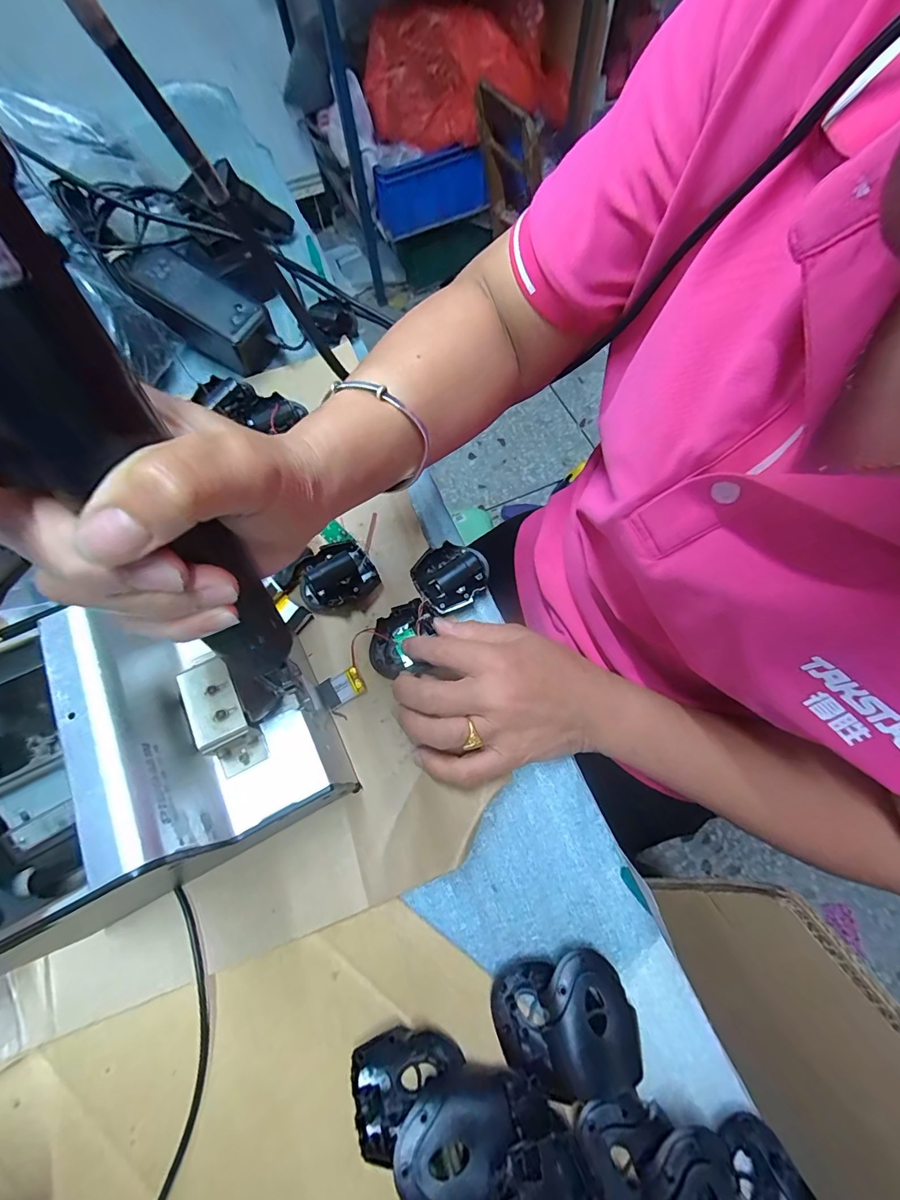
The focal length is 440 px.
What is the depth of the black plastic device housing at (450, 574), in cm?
34.9
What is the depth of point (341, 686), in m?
0.315
